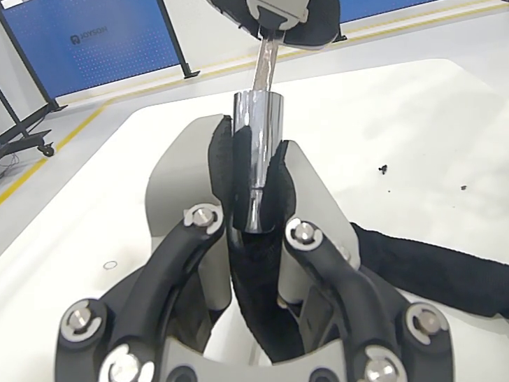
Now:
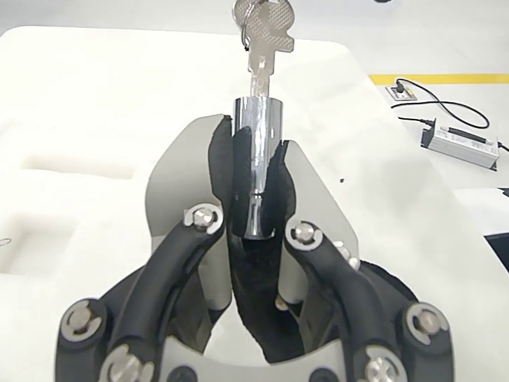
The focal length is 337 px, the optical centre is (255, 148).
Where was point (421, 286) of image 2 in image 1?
out of view
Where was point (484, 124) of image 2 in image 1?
out of view
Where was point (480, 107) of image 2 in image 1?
out of view
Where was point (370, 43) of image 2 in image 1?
[491, 68]
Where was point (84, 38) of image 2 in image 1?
[191, 106]
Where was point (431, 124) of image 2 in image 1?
out of view
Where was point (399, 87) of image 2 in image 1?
out of view
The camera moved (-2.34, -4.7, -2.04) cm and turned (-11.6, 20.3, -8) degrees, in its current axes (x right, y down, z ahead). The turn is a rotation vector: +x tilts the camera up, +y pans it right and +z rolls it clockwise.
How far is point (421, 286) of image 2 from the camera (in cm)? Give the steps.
Same point in image 1: out of view, so can't triangulate
Depth by eye ≈ 27.4 cm
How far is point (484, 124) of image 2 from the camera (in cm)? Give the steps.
Same point in image 1: out of view, so can't triangulate
Depth by eye ≈ 150.3 cm
